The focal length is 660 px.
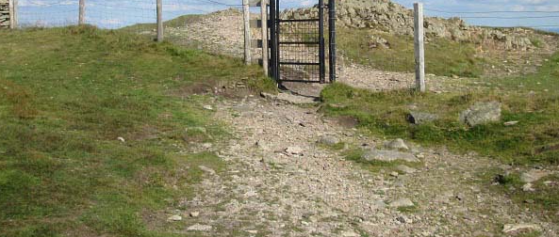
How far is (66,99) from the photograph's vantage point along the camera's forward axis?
11.9 m

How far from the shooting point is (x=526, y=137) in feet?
31.0

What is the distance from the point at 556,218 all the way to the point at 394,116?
16.0 feet

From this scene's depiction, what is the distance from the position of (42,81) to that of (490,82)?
10.8 meters

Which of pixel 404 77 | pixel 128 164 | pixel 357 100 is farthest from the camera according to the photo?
pixel 404 77

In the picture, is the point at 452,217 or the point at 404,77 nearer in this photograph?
the point at 452,217

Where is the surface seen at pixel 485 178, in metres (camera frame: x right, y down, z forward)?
(2.58, 0.75, 8.27)

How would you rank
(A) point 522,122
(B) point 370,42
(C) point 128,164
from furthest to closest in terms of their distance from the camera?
(B) point 370,42 > (A) point 522,122 > (C) point 128,164

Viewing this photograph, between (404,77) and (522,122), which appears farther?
(404,77)

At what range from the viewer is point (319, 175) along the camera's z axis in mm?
8480

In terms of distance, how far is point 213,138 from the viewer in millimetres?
10257

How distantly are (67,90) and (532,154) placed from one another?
28.7ft

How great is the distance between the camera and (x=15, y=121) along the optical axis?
960 cm

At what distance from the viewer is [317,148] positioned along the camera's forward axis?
1004 centimetres

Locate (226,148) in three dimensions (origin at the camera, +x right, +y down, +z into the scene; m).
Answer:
(-0.77, 0.44, 9.75)

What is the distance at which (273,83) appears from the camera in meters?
14.9

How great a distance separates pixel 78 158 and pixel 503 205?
4.97 metres

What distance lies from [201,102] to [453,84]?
22.0 ft

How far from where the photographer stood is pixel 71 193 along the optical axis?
6726 millimetres

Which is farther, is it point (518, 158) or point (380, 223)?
point (518, 158)

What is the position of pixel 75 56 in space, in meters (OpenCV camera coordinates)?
(-5.13, -1.56, 16.80)

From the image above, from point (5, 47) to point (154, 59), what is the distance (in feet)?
15.5

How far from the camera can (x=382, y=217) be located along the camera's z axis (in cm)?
689
